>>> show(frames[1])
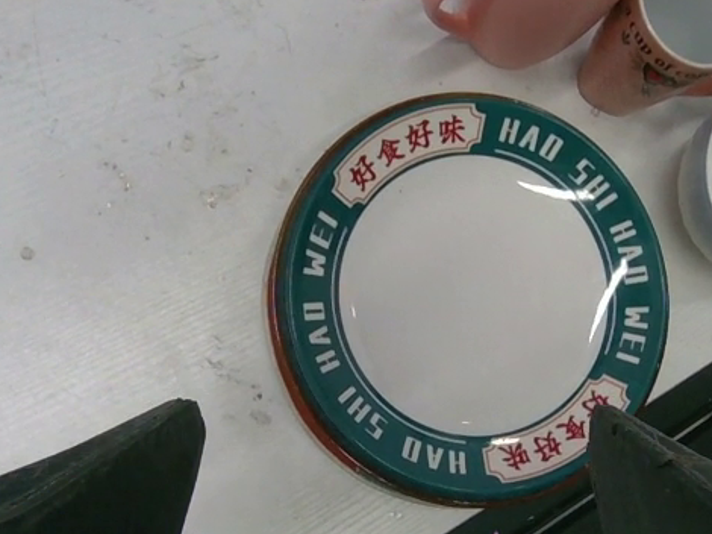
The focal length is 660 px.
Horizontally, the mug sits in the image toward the right.
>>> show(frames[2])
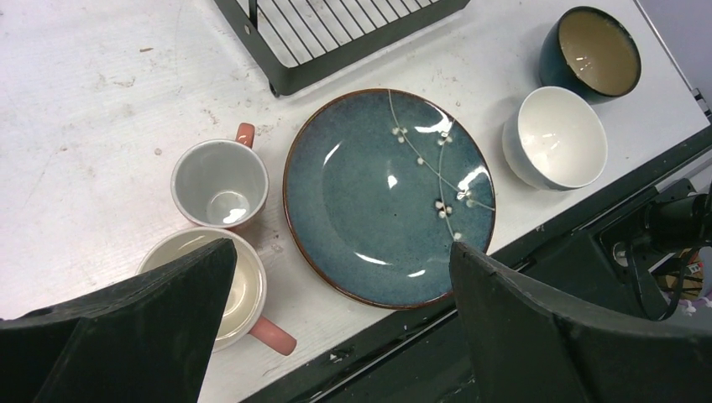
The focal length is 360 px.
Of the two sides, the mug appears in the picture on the left.
